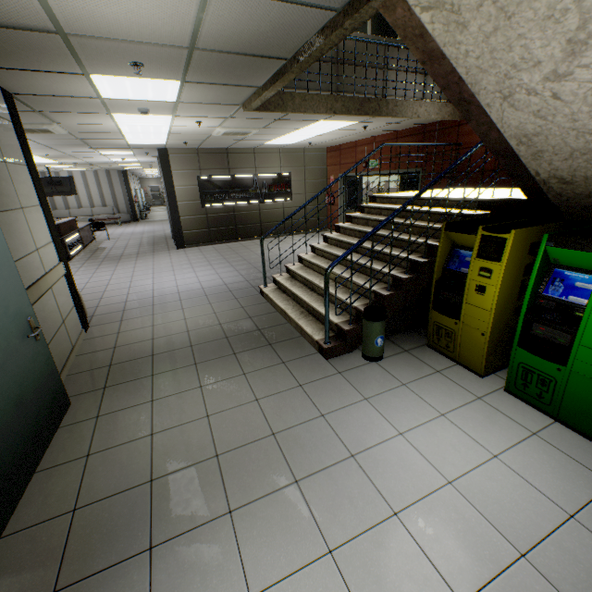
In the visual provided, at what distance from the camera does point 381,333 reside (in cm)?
349

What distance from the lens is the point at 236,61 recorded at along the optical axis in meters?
3.08

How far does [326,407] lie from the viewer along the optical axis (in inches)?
115

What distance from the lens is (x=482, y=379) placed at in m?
3.21

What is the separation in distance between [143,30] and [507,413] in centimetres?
456

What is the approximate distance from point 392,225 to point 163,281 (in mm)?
5625

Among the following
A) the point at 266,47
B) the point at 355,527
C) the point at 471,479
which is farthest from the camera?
the point at 266,47

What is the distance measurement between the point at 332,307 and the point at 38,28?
3946 mm

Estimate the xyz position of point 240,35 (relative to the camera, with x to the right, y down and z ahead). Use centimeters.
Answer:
(-47, -224, 255)

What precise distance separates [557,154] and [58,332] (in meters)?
5.62

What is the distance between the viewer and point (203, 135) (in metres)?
7.54

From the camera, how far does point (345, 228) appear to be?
19.1ft

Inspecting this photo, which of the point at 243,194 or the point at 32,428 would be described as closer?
the point at 32,428

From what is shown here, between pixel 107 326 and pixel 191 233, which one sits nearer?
pixel 107 326

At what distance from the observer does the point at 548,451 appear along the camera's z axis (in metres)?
2.36

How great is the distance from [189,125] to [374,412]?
6.48m

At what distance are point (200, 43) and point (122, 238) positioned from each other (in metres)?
13.3

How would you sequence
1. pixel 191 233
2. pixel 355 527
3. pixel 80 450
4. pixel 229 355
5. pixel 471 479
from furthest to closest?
pixel 191 233 → pixel 229 355 → pixel 80 450 → pixel 471 479 → pixel 355 527

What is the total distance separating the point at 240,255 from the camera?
9.29 metres

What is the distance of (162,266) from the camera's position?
844cm

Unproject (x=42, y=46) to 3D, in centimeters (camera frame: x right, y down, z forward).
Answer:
(-221, -217, 257)

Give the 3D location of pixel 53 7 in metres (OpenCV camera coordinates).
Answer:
(-1.67, -1.99, 2.04)

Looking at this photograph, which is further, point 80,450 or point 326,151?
point 326,151
